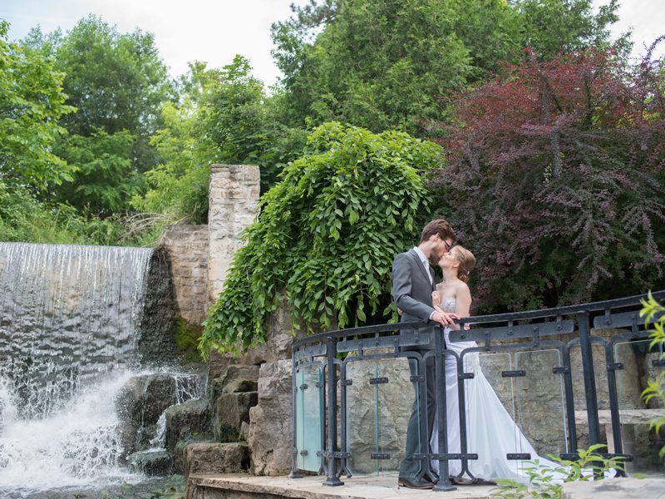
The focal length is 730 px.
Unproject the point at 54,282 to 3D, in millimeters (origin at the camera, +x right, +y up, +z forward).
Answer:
(-4879, -576, 12655)

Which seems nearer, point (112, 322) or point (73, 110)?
point (112, 322)

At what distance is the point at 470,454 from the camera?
433 centimetres

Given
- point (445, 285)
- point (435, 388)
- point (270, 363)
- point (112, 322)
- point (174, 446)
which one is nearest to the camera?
point (435, 388)

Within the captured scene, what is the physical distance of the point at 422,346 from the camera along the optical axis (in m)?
4.59

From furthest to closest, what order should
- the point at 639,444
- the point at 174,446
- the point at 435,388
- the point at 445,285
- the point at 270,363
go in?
the point at 174,446 → the point at 270,363 → the point at 445,285 → the point at 435,388 → the point at 639,444

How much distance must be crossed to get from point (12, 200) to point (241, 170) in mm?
10222

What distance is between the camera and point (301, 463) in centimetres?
544

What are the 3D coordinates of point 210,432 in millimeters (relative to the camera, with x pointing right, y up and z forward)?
(-1535, -2310, 9119)

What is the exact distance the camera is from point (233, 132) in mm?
14410

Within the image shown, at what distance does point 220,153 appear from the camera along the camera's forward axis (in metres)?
14.5

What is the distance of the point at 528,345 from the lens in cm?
424

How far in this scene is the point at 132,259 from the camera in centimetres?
1336

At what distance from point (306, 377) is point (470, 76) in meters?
11.9

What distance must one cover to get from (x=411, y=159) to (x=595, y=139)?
6.71ft

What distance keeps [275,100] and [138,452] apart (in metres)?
9.98

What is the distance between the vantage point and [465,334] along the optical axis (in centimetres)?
446

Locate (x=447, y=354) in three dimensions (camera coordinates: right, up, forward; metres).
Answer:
(0.71, -0.65, 4.51)

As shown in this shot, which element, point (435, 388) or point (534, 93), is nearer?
point (435, 388)

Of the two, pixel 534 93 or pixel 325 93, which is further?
pixel 325 93

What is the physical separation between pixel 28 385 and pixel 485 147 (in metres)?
8.05

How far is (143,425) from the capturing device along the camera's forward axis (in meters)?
9.96

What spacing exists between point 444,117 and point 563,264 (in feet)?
24.5
